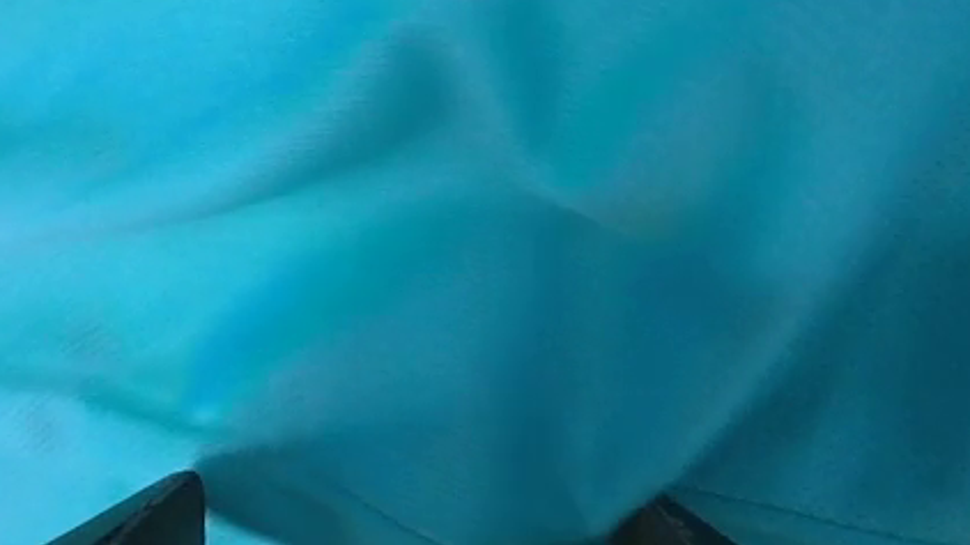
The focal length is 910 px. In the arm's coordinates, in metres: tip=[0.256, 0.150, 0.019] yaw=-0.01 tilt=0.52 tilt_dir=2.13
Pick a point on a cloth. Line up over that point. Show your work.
Cloth: pixel (470, 228)
Spot straight below the gripper: (401, 496)
Error right in the image ≈ 0.011 m
Error up in the image ≈ 0.045 m
Image right, in the arm's axes = (cos(yaw), sin(yaw)) = (cos(-0.01), sin(-0.01)) = (1.000, -0.010)
Image up, in the arm's axes = (-sin(yaw), cos(yaw)) = (0.010, 1.000)
Move = error right * image right + error up * image up = 0.011 * (1.000, -0.010) + 0.045 * (0.010, 1.000) = (0.011, 0.045) m
Goal = tip + move = (0.256, 0.150) + (0.011, 0.045) = (0.267, 0.195) m
Length of the move = sqrt(0.011^2 + 0.045^2) = 0.046 m
Already lined up (within 0.02 m)? 0.046 >= 0.02, so no
